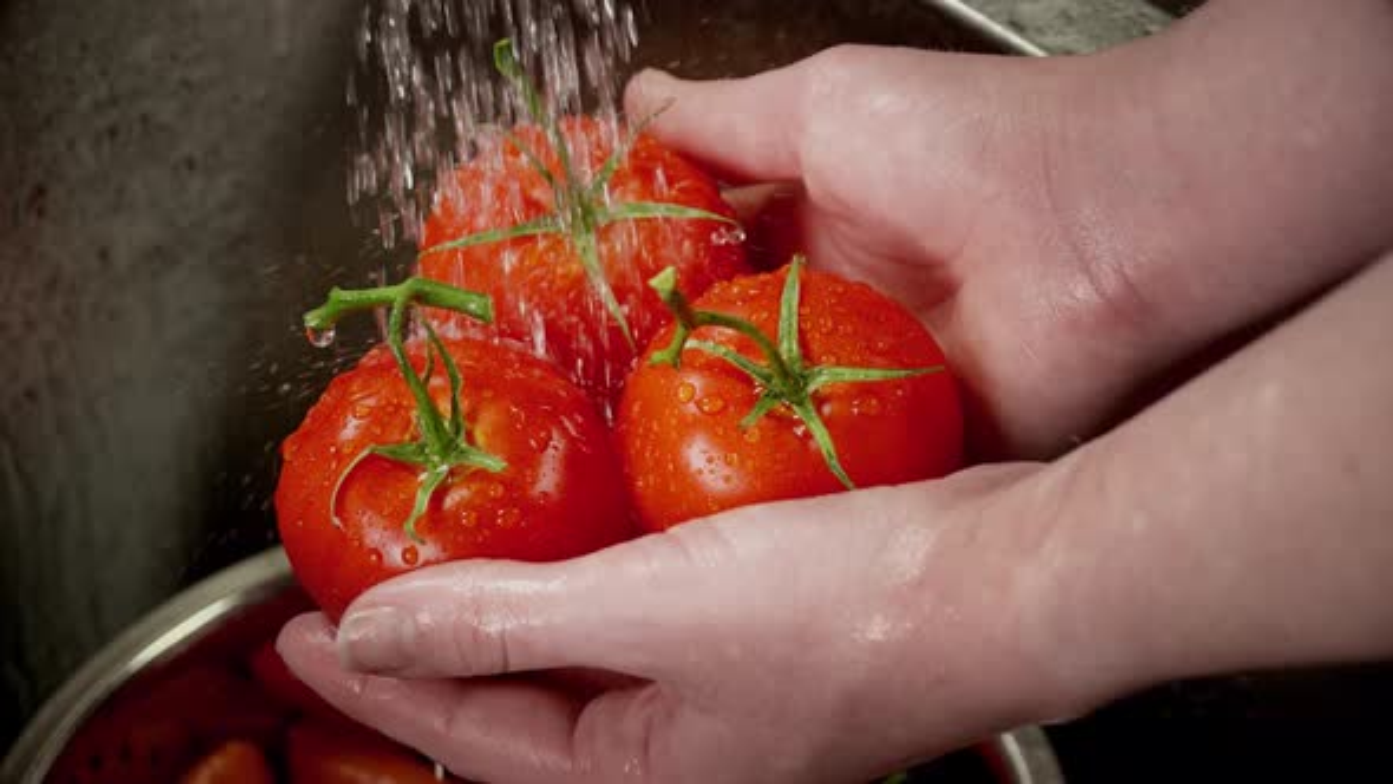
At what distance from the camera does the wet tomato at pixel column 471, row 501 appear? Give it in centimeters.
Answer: Looks like 36.6 cm.
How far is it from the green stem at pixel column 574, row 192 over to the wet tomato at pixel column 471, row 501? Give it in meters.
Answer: Close to 0.075 m.
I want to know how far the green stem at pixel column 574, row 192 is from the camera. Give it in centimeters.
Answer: The green stem at pixel column 574, row 192 sits about 40.4 cm away.
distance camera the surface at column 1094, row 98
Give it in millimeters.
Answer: I'd say 427 mm.
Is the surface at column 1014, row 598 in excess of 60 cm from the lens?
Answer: no
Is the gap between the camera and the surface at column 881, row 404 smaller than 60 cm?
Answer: yes
